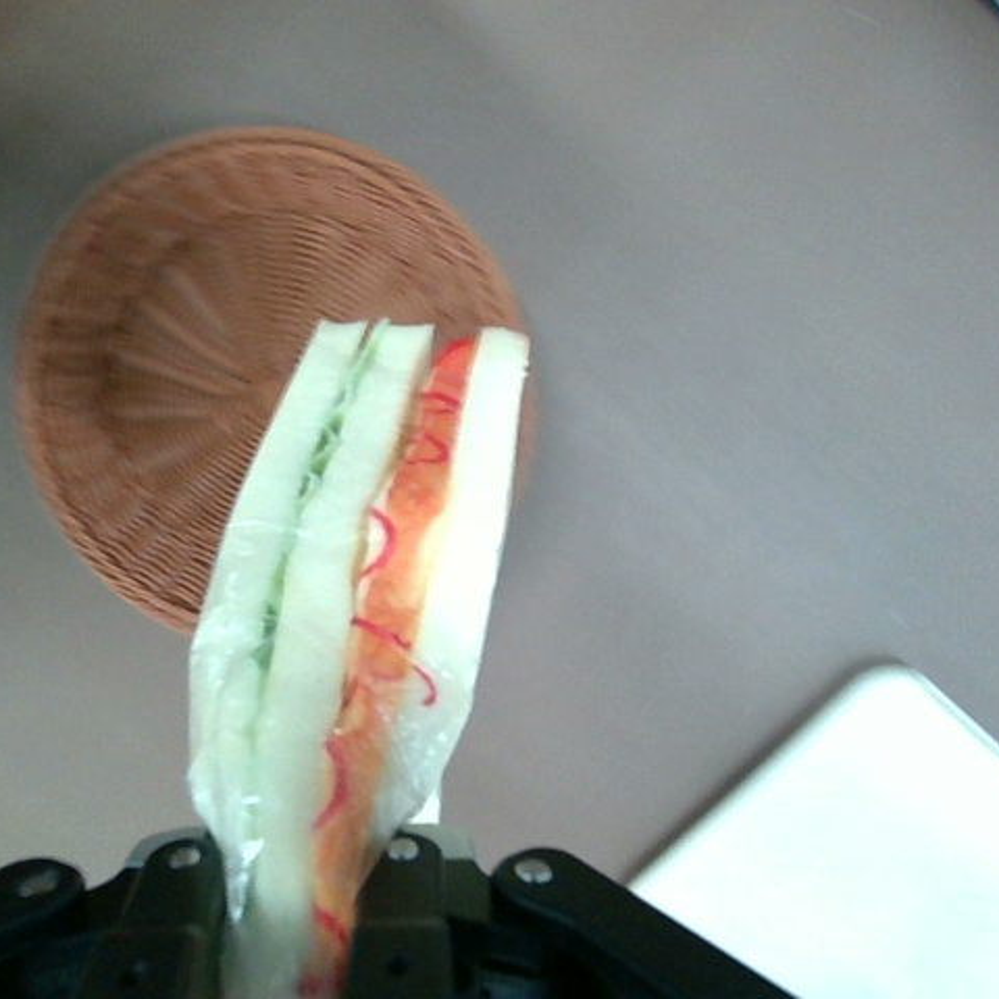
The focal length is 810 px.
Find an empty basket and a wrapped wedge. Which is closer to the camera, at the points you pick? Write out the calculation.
Empty basket: pixel (157, 398), depth ~ 49.5 cm
Wrapped wedge: pixel (363, 627), depth ~ 13.2 cm
Depths: 13.2 < 49.5
Answer: wrapped wedge
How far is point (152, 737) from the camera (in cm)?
56.3
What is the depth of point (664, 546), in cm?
50.9
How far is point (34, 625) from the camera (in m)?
0.550
